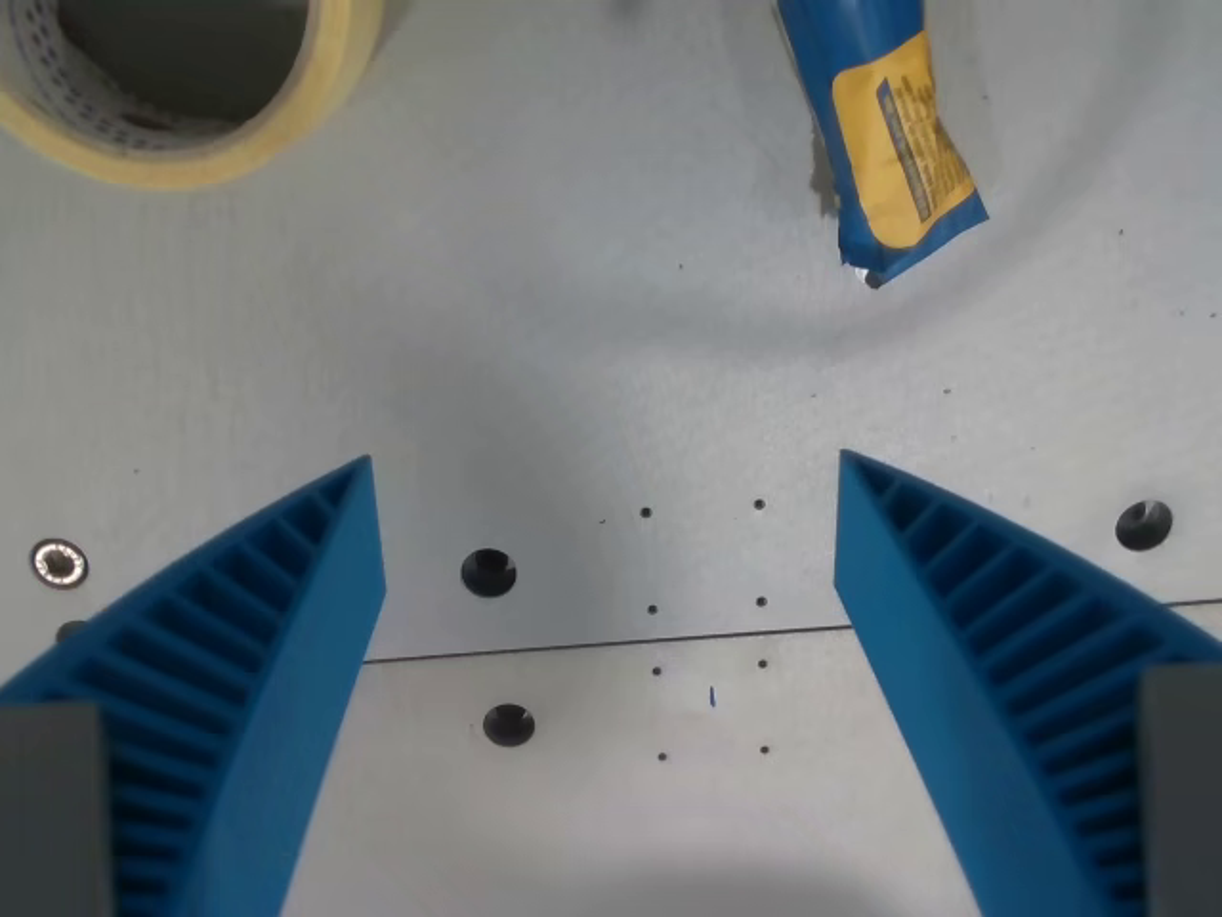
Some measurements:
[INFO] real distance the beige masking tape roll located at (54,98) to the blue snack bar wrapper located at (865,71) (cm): 19.3
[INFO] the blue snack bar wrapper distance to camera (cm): 28.1
